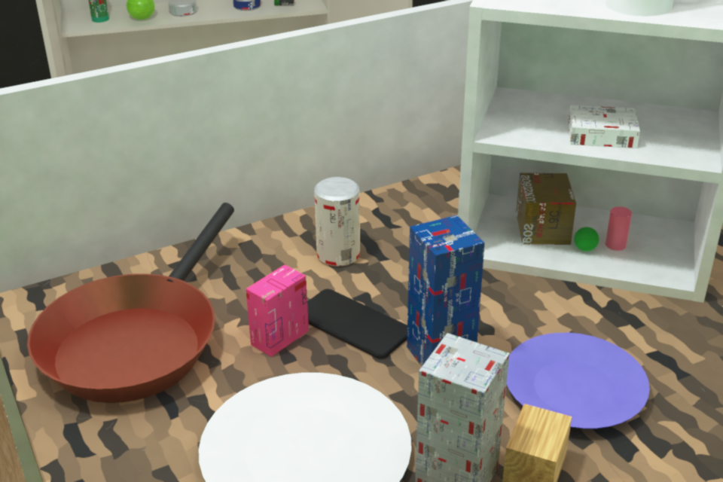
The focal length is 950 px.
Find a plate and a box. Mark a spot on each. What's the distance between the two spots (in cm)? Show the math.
Plate: at (578, 379), depth ≈ 121.5 cm
Box: at (277, 309), depth ≈ 123.3 cm
Gap across the image ≈ 39.5 cm
Depth gap = 123.3 − 121.5 = 1.8 cm
Straight-line distance = √(gap across the image² + depth gap²) = √(39.5² + 1.8²) = 39.5 cm
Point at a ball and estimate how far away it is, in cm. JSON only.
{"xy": [586, 239], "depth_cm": 141.3}
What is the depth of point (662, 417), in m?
1.16
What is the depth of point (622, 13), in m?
1.20
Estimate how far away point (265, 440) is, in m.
1.13
